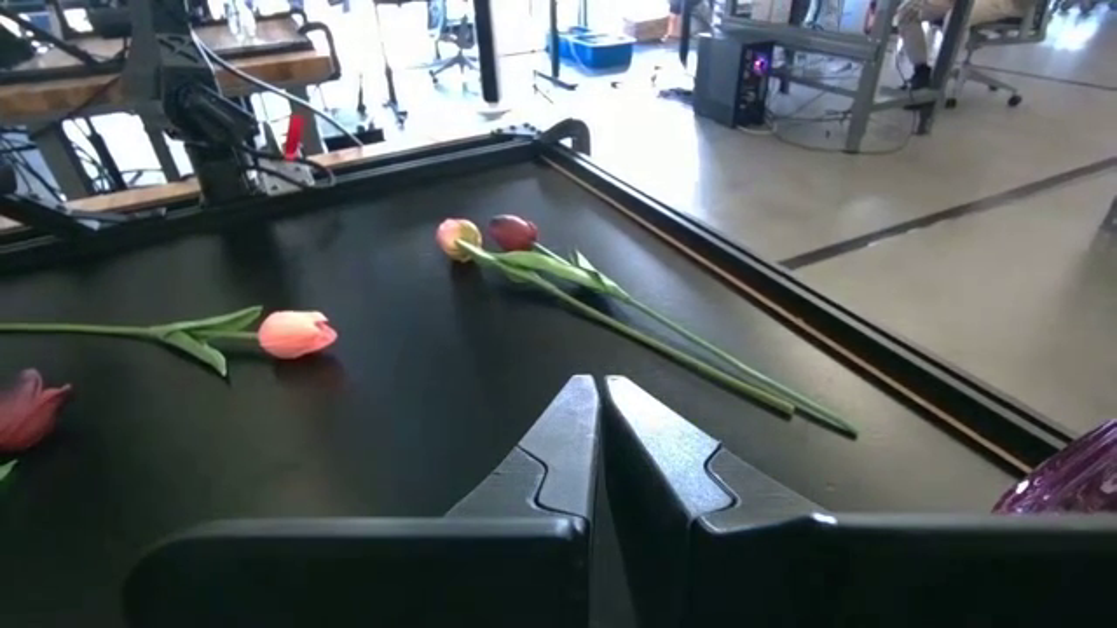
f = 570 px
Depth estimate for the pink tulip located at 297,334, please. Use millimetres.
380 millimetres
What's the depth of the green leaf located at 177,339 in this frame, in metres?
0.407 metres
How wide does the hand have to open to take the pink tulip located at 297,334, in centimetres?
3.1 centimetres
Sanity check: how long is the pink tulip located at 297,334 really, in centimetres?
5.1 centimetres
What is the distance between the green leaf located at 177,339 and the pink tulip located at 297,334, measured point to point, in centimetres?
10.4 centimetres
